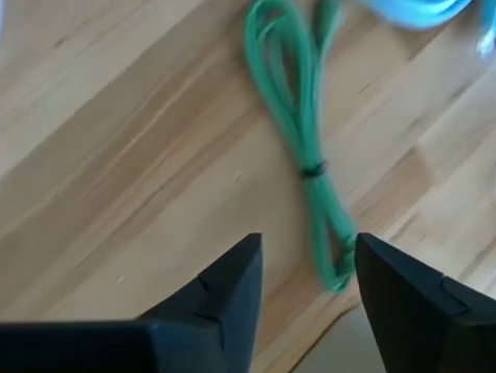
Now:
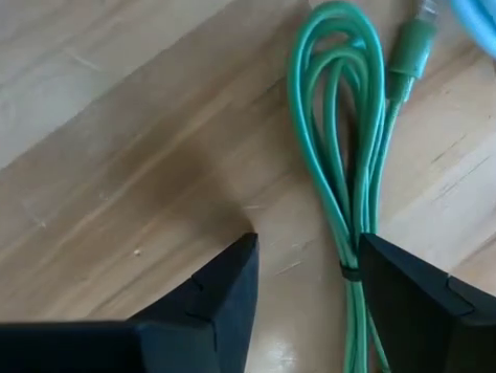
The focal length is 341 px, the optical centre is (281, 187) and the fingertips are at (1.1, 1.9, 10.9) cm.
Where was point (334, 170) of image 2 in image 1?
[287, 101]
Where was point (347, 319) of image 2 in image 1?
[308, 207]
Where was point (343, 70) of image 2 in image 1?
[281, 32]
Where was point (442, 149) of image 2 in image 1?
[364, 84]
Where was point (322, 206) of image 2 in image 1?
[280, 131]
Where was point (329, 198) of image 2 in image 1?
[285, 120]
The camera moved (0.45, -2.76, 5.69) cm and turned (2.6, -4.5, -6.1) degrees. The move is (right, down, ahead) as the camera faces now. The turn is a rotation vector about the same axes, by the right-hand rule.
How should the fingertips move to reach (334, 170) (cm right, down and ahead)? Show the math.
Same point in image 1: (287, 101)
Lens distortion: small
Corrected for the turn = (287, 101) rotated by (-2.6, 4.5, 6.1) degrees = (322, 119)
Shift in y = 119 - 170 = -51 px
Pixels from centre = 119 - 187 = -68 px
Depth = (focal length * move down - pixels from centre * move ahead) / shift = (341 * (-2.76) - (-68) * 5.69) / (-51) = (-941.16 - (-386.92)) / (-51) = -554.24 / (-51) = 10.9 cm
Right of the camera = (x - centre x) * depth / focal length = (334 - 281) * 10.9 / 341 = 1.7 cm
Down from the camera = (y - centre y) * depth / focal length = (170 - 187) * 10.9 / 341 = -0.5 cm
From the fingertips = (right, down, depth) - fingertips = (1.7, -0.5, 10.9) - (1.1, 1.9, 10.9) = (0.6, -2.4, 0.0) cm
Would closing now pinch that exact spot? no
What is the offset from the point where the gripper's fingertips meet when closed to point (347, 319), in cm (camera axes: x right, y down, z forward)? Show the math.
Same point in image 1: (308, 207)
Lens distortion: small
Corrected for the turn = (308, 207) rotated by (-2.6, 4.5, 6.1) degrees = (332, 227)
Shift in y = 227 - 319 = -92 px
Pixels from centre = 227 - 187 = 40 px
Depth = (focal length * move down - pixels from centre * move ahead) / shift = (341 * (-2.76) - 40 * 5.69) / (-92) = (-941.16 - 227.6) / (-92) = -1168.76 / (-92) = 12.7 cm
Right of the camera = (x - centre x) * depth / focal length = (347 - 281) * 12.7 / 341 = 2.5 cm
Down from the camera = (y - centre y) * depth / focal length = (319 - 187) * 12.7 / 341 = 4.9 cm
From the fingertips = (right, down, depth) - fingertips = (2.5, 4.9, 12.7) - (1.1, 1.9, 10.9) = (1.4, 3.0, 1.8) cm
Would closing now pinch that exact spot? no
